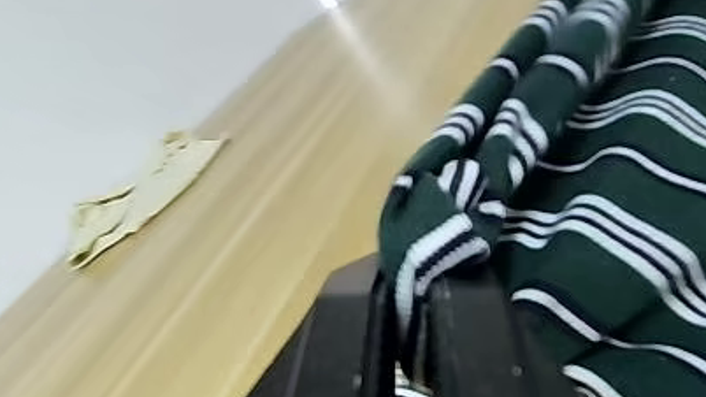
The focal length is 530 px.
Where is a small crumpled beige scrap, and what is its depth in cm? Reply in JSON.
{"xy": [144, 199], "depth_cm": 65.0}
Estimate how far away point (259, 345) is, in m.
0.267
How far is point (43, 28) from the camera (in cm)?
68.3
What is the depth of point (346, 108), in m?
0.495
